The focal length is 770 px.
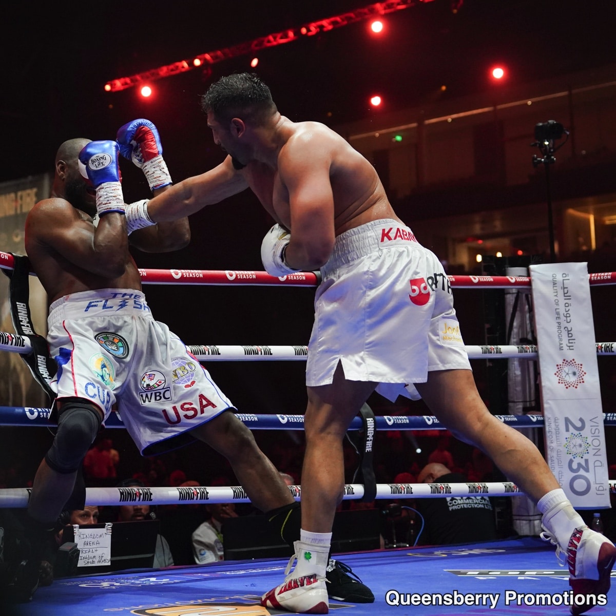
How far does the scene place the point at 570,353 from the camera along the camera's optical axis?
2.95 meters

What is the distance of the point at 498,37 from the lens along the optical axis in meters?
9.28

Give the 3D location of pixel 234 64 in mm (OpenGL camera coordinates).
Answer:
(-845, 2795, -8812)

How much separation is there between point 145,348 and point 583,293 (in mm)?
1721

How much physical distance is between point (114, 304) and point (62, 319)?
143 mm

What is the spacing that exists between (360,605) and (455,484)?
106cm

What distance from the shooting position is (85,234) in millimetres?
2076

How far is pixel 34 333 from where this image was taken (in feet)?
6.89

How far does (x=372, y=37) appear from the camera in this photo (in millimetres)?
9258

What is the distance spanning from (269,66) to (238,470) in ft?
24.3

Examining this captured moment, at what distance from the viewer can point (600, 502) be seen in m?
2.81

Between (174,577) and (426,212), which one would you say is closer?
(174,577)

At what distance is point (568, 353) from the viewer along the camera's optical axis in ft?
9.67

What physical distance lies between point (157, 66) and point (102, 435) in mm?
4277

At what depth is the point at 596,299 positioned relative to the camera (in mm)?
8883

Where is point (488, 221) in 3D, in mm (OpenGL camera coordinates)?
(2308, 1103, -9797)

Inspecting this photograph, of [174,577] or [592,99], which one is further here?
[592,99]

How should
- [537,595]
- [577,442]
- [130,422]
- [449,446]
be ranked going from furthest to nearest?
[449,446] → [577,442] → [130,422] → [537,595]

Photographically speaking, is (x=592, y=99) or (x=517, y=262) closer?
(x=517, y=262)

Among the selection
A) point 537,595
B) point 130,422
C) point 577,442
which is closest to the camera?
point 537,595

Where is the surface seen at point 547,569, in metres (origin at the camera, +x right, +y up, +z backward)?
(0.67, -0.74, -2.16)

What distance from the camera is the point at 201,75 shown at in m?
8.91

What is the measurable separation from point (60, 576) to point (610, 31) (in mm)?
8736
